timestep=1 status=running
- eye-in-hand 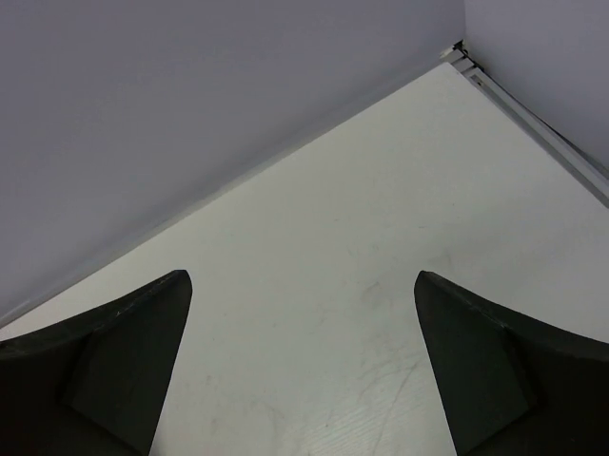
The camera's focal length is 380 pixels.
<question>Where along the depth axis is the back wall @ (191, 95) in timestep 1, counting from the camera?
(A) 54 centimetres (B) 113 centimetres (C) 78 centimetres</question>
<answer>(A) 54 centimetres</answer>
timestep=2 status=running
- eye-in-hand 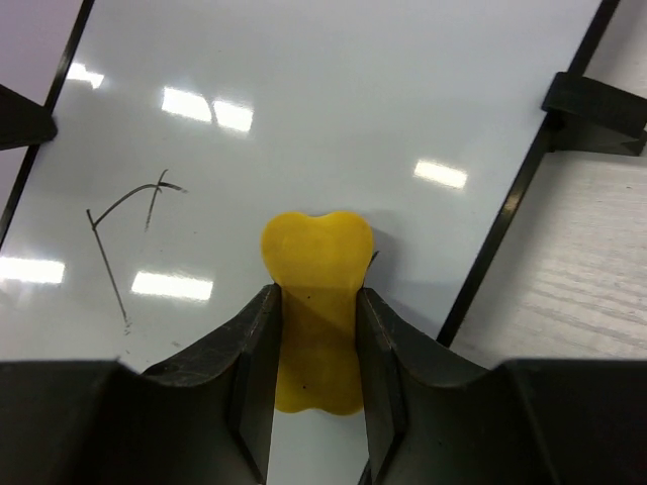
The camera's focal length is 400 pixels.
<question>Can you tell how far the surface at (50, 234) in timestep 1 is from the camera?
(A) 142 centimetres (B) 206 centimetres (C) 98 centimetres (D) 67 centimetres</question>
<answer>(D) 67 centimetres</answer>
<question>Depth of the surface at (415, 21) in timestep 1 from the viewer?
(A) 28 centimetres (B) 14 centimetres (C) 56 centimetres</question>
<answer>(C) 56 centimetres</answer>
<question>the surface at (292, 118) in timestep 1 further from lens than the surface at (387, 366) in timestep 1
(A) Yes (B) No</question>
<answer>(A) Yes</answer>
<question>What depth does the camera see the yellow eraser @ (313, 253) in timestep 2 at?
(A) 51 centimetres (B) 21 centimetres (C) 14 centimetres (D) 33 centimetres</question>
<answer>(C) 14 centimetres</answer>
